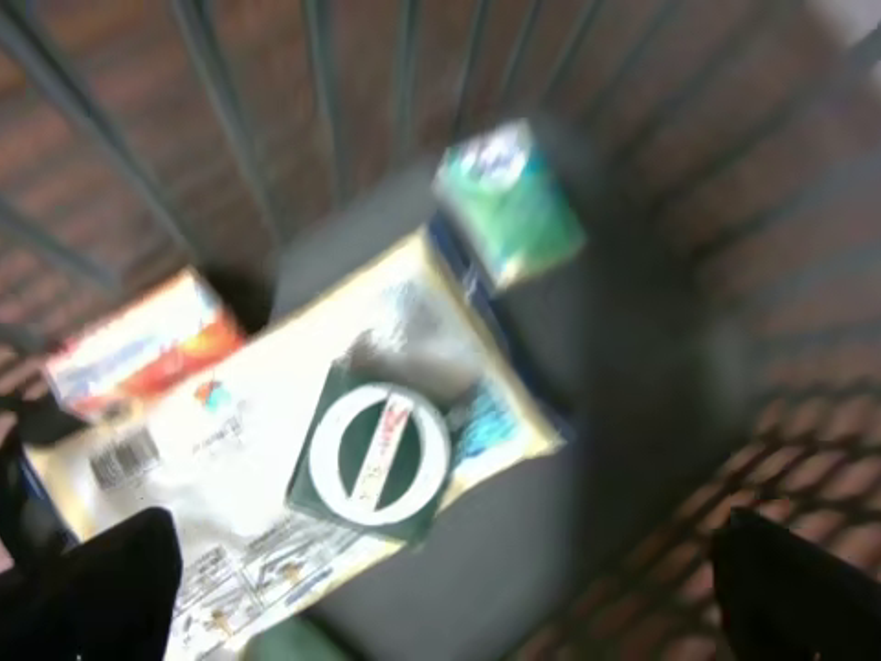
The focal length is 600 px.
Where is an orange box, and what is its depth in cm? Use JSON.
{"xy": [142, 355], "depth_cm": 24.2}
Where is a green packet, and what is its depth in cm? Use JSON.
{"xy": [505, 199], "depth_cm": 31.1}
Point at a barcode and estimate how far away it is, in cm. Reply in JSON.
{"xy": [125, 461], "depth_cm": 24.4}
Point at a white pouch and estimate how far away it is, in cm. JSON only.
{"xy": [246, 432], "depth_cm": 25.7}
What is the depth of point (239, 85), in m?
0.18
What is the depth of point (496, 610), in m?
0.30
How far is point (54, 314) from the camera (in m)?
0.22
